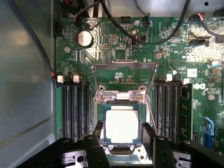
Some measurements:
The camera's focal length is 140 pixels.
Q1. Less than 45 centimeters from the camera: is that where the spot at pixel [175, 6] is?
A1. yes

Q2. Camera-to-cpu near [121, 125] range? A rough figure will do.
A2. Roughly 18 centimeters from the viewpoint.

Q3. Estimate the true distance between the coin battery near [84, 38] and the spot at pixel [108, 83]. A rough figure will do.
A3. It's about 7 centimeters.

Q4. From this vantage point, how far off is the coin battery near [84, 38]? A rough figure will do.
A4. 18 centimeters from the camera.

